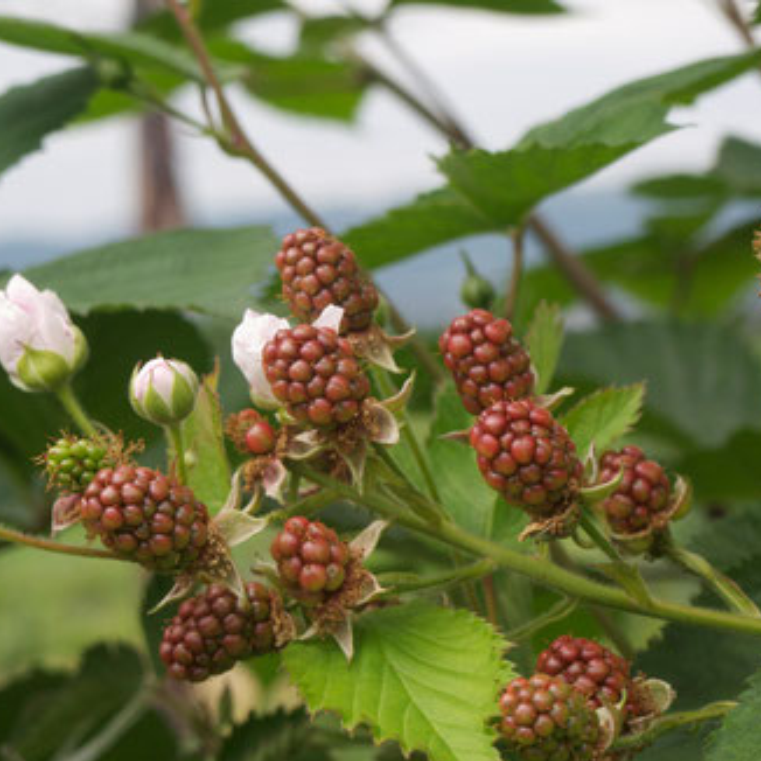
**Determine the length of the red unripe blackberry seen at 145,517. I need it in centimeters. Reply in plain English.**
Physically, the red unripe blackberry seen at 145,517 is about 2 centimeters in length.

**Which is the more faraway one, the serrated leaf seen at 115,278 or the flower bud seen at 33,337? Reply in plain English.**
Of the serrated leaf seen at 115,278 and the flower bud seen at 33,337, the camera is farther from the serrated leaf.

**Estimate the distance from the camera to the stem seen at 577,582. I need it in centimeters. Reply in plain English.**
From the lens, the stem seen at 577,582 is about 28 centimeters away.

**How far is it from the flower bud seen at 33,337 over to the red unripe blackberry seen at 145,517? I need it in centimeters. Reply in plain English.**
The distance of the flower bud seen at 33,337 from the red unripe blackberry seen at 145,517 is about 4 centimeters.

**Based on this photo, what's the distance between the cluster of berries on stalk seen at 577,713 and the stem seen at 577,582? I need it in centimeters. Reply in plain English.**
Measured in 3D, the distance from the cluster of berries on stalk seen at 577,713 to the stem seen at 577,582 is 2 centimeters.

